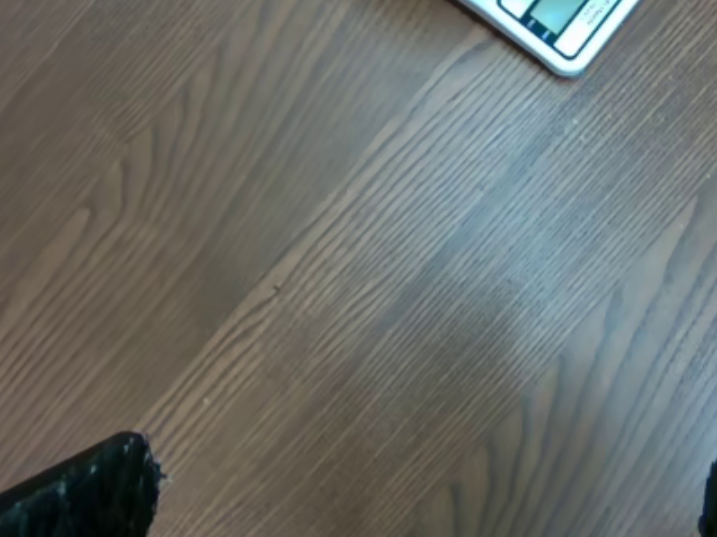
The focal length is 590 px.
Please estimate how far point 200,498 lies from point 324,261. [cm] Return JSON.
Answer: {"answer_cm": 15.9}
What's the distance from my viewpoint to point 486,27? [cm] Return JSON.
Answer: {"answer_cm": 33.9}
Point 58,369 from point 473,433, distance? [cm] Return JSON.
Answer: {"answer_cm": 26.1}
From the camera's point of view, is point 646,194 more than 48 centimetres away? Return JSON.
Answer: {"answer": false}
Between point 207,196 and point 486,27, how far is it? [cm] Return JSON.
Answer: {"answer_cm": 19.9}
